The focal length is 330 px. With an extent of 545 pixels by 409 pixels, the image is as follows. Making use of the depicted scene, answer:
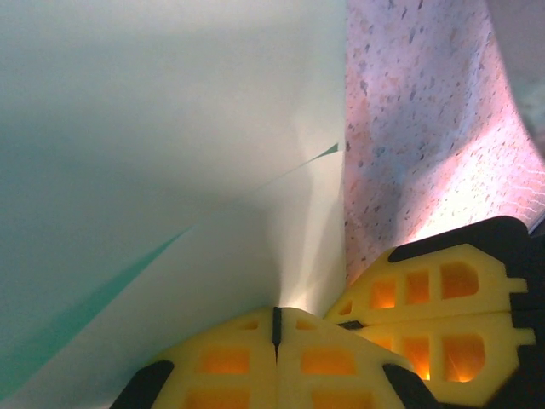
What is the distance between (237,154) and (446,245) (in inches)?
2.67

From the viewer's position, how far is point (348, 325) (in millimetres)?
104

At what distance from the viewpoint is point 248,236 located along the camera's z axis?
0.243 ft

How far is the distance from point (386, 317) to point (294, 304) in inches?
1.05

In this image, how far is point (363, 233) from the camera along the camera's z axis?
0.361ft

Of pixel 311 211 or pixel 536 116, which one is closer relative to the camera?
pixel 311 211

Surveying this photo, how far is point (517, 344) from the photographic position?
6.8cm

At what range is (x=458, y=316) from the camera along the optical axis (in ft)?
0.26

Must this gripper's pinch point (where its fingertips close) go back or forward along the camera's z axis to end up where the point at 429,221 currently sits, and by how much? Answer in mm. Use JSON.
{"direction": "forward", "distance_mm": 51}

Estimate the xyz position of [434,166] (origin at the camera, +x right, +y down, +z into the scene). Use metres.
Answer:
(0.061, -0.014, 0.124)

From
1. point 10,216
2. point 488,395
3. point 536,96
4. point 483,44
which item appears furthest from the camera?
point 536,96

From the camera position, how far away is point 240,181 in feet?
0.22

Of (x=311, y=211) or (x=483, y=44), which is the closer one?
(x=311, y=211)

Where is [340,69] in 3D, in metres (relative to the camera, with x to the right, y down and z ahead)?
(0.015, -0.029, 0.072)

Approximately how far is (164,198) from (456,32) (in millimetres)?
95

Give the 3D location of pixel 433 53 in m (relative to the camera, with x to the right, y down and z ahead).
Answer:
(0.045, -0.042, 0.092)

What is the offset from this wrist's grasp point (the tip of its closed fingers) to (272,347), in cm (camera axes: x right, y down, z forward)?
(-0.1, -0.5, -2.6)

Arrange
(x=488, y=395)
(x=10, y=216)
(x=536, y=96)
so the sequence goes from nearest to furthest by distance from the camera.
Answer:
(x=10, y=216), (x=488, y=395), (x=536, y=96)

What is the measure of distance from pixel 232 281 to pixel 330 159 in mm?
38

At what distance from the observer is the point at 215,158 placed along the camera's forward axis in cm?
6.1

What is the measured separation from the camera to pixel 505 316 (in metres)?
0.07

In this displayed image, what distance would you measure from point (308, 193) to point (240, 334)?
36mm

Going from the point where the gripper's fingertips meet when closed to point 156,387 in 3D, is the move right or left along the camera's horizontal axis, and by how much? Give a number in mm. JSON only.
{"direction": "left", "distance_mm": 21}

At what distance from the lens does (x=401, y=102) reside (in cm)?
9.2

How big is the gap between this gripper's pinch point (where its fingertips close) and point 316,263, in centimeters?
2.1

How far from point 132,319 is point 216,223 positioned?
0.02 meters

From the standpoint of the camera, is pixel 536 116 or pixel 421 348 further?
pixel 536 116
